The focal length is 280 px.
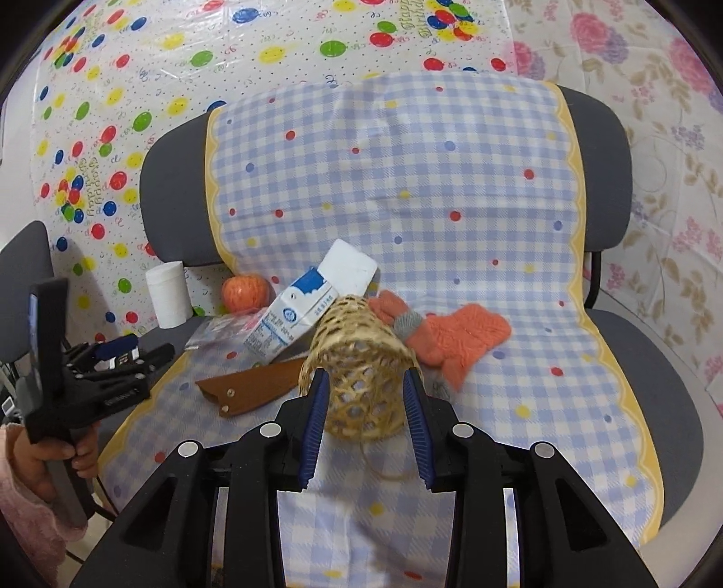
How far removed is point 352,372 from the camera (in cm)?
18.6

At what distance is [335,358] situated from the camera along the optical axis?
0.587 ft

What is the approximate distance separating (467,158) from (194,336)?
18.38 inches

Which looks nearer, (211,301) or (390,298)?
(390,298)

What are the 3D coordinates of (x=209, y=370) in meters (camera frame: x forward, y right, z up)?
(0.312, -0.199, -0.079)

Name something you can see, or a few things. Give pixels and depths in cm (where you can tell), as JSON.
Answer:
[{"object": "woven bamboo basket", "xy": [362, 384], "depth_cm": 19.1}, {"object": "brown leather sheath", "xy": [253, 389], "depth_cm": 25.8}, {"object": "checked blue-and-white cloth", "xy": [452, 190], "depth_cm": 33.8}, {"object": "blue-and-white milk carton", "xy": [288, 323], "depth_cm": 24.9}, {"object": "grey chair", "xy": [641, 389]}]

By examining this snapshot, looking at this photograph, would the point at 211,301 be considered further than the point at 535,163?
Yes

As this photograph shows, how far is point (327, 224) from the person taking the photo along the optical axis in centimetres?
37.4

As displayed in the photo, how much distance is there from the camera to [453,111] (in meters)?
0.30

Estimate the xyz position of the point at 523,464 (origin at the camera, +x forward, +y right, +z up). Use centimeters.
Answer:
(6.3, 4.7, -4.6)

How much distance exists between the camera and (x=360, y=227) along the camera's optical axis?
15.01 inches

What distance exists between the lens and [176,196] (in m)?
0.38

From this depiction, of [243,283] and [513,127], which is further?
[243,283]

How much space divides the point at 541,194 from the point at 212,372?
0.50m

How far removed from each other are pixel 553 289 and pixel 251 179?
0.48m

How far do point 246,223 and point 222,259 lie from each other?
87 mm

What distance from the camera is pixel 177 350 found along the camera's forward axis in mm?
355

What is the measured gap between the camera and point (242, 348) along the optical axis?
1.128 ft
